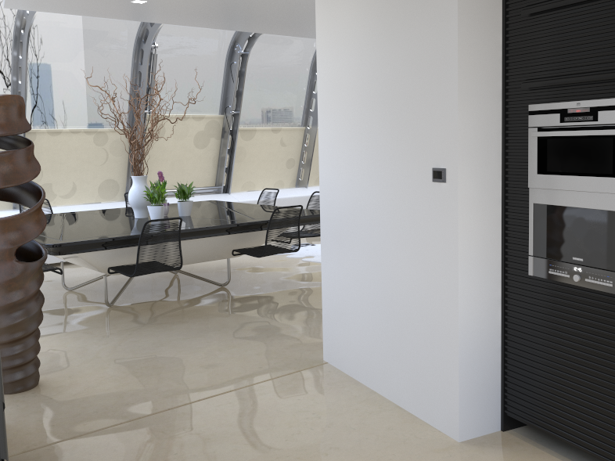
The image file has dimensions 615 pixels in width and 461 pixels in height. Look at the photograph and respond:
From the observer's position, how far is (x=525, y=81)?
3.25 m

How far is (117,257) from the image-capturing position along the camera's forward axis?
6.17 m

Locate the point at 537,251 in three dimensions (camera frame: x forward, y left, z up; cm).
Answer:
(327, -108, -10)

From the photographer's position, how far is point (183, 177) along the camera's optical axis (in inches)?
405

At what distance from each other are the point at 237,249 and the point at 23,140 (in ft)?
9.08

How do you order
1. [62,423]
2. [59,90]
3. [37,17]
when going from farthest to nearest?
[59,90], [37,17], [62,423]

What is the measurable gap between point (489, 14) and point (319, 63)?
4.80 feet

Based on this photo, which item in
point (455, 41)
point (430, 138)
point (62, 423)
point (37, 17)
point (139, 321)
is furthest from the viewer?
point (37, 17)

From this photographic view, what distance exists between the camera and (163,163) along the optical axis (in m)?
9.99

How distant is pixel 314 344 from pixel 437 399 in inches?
66.5

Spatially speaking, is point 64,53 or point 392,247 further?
point 64,53

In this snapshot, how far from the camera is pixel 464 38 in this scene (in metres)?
3.24

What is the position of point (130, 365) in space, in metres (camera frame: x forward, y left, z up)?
(4.82, 1.22, -0.93)

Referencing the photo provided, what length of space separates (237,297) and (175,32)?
4283 millimetres

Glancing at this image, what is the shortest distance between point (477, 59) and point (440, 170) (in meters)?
0.56

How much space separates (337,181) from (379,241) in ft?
1.96

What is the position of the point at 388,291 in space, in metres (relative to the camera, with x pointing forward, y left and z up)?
(3.97, -0.46, -0.35)

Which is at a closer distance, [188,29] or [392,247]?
[392,247]

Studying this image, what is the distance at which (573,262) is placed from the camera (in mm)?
3078

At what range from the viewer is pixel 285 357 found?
4906mm

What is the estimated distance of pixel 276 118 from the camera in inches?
435

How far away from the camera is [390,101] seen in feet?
12.5

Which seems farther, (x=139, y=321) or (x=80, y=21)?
(x=80, y=21)
